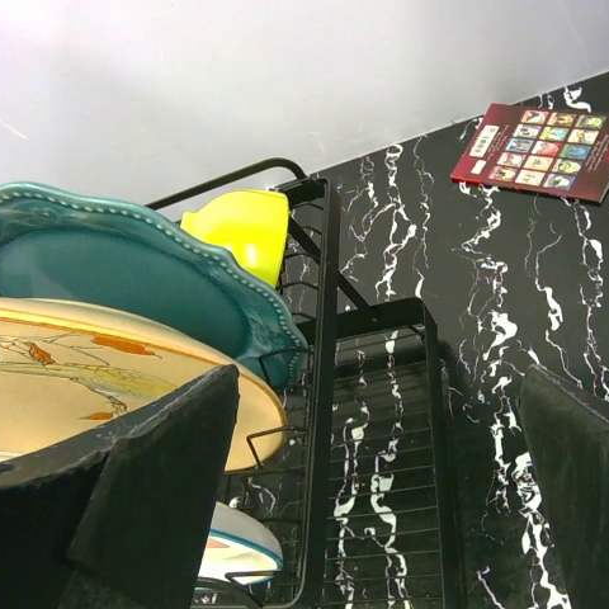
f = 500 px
Quick one: fingertip distance to the dish rack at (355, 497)? Reply in plain English.
Measured at the fingertips, my distance to the dish rack is 37.2 cm.
How far should the end effector advance along its axis to be level with the teal plate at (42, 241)? Reply in plain English.
Counting only the direction the gripper points, the teal plate is ahead of the jaw tips by 9.2 cm.
Where is the teal plate left-right relative to the gripper fingers, and how far? Reply in plain English.
The side-to-side move that centers the gripper on the teal plate is 15.5 cm left.
